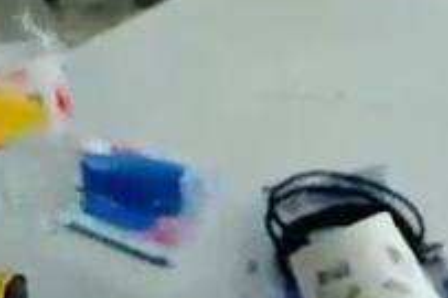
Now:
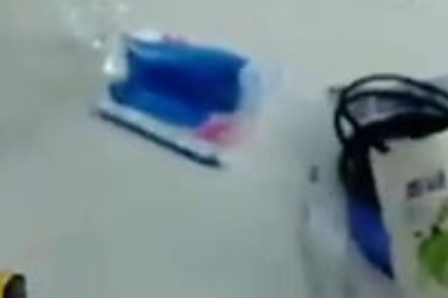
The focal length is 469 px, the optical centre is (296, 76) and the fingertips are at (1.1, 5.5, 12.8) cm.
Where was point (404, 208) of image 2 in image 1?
[318, 295]
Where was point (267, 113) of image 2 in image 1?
[209, 213]
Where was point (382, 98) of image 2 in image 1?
[312, 192]
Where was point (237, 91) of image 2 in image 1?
[179, 197]
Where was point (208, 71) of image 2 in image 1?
[153, 180]
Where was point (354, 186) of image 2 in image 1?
[286, 275]
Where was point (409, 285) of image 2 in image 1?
out of view
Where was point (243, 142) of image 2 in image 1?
[189, 241]
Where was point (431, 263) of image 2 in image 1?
out of view
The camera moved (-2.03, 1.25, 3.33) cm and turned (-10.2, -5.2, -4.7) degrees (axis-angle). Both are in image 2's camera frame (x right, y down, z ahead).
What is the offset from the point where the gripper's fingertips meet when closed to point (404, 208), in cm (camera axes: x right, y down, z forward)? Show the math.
Match in image 1: (318, 295)
Lens distortion: too large to triangulate
Depth ≈ 17.0 cm
Right of the camera ≈ 4.1 cm
Down from the camera ≈ 5.0 cm
Offset = (right, down, depth) − fingertips = (4.1, 5.0, 17.0) − (1.1, 5.5, 12.8) = (3.0, -0.5, 4.2) cm
If I closed now, would that point be between the fingertips? no
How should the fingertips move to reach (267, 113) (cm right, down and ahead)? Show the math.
Match in image 1: (209, 213)
Lens distortion: too large to triangulate
Depth ≈ 34.5 cm
Right of the camera = (x − centre x) × depth / focal length = (267 − 296) × 34.5 / 469 = -2.1 cm
Down from the camera = (y − centre y) × depth / focal length = (113 − 76) × 34.5 / 469 = 2.7 cm
Offset = (right, down, depth) − fingertips = (-2.1, 2.7, 34.5) − (1.1, 5.5, 12.8) = (-3.2, -2.8, 21.7) cm
If I closed now, would that point be between the fingertips? no
